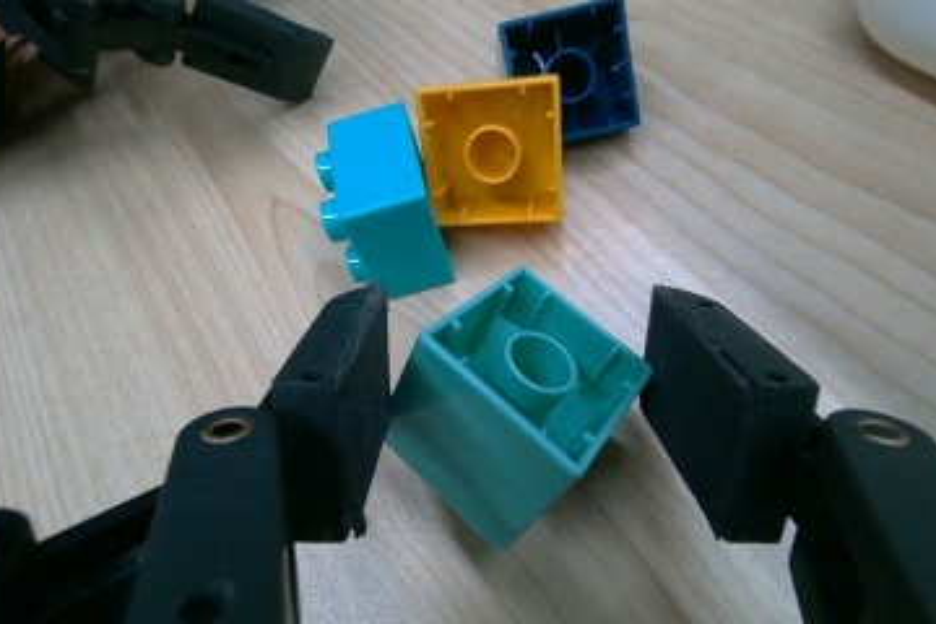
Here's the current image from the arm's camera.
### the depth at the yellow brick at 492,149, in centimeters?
13.2 centimeters.

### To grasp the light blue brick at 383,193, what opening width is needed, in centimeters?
2.3 centimeters.

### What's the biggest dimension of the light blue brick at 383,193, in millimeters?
44 millimeters.

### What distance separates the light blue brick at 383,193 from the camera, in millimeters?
117 millimeters.

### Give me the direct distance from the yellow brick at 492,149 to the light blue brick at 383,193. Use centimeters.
3.1 centimeters.

